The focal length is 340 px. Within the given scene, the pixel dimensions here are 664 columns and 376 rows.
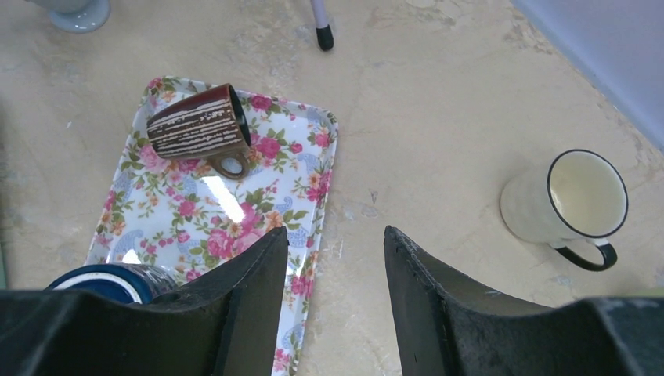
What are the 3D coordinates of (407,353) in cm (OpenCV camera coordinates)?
(2.1, 4.9, 10.4)

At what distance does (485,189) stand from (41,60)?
1.717ft

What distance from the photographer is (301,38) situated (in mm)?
422

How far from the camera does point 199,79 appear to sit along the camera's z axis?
0.390 metres

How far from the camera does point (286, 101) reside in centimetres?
37.9

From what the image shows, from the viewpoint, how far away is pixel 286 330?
336mm

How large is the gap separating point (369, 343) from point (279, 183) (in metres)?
0.192

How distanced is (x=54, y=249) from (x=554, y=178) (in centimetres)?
53.8

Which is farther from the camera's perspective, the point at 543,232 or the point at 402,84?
the point at 402,84

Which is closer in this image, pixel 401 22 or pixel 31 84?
pixel 31 84

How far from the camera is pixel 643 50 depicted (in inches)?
17.03

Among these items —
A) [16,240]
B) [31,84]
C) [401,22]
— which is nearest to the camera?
[16,240]

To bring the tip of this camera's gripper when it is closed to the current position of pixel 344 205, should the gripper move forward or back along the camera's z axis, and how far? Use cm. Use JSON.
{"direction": "forward", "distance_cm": 23.0}

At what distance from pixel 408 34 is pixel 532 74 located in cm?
18.0

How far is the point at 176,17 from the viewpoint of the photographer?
0.404 meters

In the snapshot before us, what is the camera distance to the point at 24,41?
0.371m

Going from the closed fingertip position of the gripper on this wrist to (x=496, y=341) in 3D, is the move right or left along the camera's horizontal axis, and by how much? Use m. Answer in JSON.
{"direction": "right", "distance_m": 0.025}

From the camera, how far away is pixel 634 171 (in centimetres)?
44.7

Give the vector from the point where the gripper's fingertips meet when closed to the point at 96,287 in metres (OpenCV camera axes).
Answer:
(-0.173, 0.043, 0.095)

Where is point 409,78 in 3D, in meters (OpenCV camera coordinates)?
(0.090, -0.144, 0.430)

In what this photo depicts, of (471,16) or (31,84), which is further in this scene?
(471,16)

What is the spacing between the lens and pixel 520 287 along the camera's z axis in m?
0.384

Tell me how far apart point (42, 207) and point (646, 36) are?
28.21 inches

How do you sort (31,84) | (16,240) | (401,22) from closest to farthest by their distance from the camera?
1. (16,240)
2. (31,84)
3. (401,22)

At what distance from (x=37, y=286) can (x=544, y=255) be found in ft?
1.748

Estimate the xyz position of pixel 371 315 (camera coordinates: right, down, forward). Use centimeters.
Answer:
(3.5, 12.8, 35.3)

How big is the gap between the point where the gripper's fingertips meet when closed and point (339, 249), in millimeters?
220
